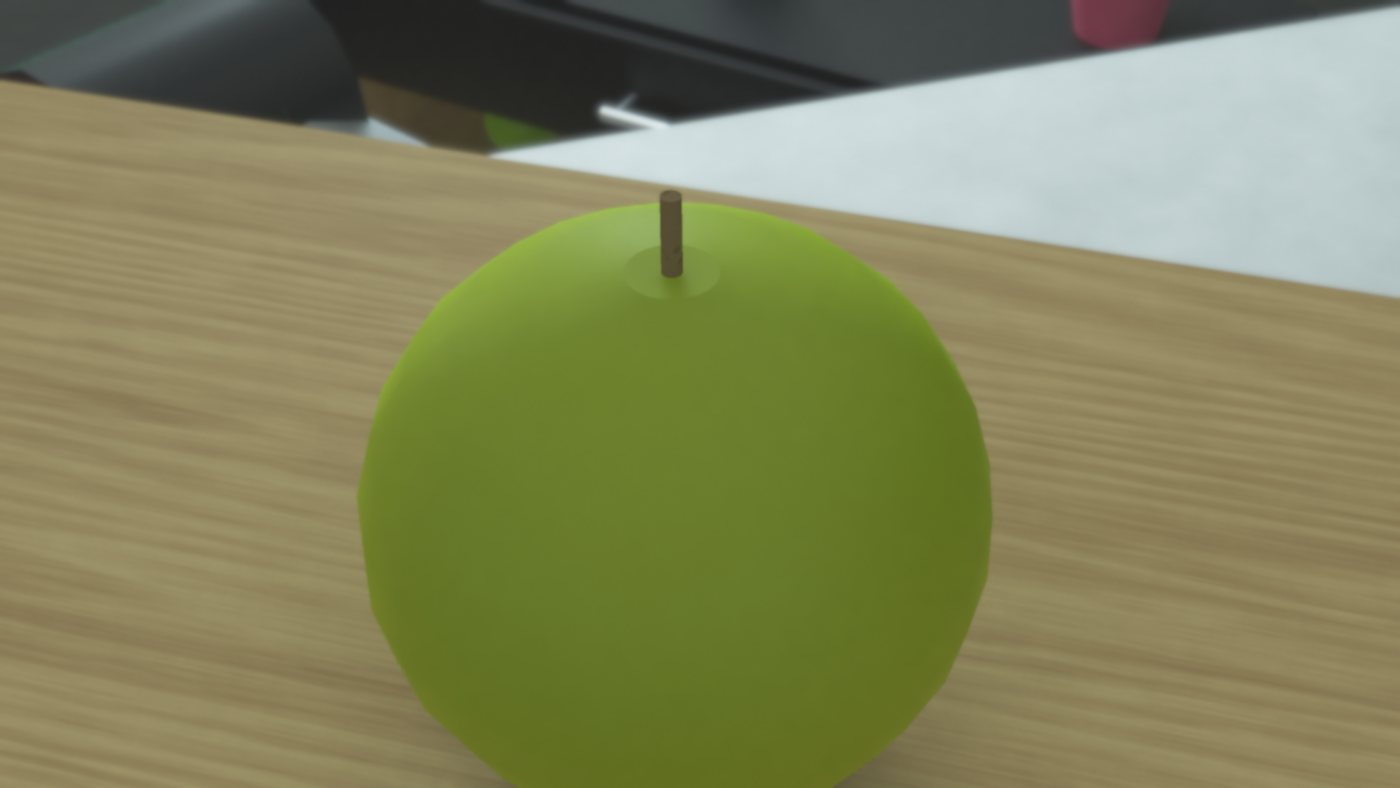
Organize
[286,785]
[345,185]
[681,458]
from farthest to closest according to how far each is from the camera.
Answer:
[345,185] > [286,785] > [681,458]

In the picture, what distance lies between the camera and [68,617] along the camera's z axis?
34.0 centimetres

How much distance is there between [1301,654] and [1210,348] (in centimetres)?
6.9

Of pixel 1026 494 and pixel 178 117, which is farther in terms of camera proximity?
pixel 178 117

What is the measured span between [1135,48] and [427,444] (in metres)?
1.60

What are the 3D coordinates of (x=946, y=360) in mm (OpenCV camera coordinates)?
(29, -4, 292)

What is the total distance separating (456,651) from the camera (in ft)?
0.91

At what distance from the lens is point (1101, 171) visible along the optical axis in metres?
1.29

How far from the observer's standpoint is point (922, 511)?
0.28 m

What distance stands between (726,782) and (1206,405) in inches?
5.05

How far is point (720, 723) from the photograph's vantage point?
0.27 meters

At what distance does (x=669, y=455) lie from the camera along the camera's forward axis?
0.27 m

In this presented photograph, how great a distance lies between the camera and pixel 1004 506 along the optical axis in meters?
0.36

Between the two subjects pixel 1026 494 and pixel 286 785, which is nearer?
pixel 286 785

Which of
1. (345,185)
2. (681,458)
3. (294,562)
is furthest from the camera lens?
(345,185)

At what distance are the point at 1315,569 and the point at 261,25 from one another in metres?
0.55

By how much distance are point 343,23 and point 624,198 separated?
5.288 ft

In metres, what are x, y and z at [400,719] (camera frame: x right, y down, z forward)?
(-0.039, 0.042, 0.324)

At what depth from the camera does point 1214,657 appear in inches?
13.07

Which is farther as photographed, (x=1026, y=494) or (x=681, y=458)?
(x=1026, y=494)

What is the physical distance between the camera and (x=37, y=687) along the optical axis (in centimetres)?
32.9

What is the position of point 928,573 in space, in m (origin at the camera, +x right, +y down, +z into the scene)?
(0.026, 0.020, 0.278)
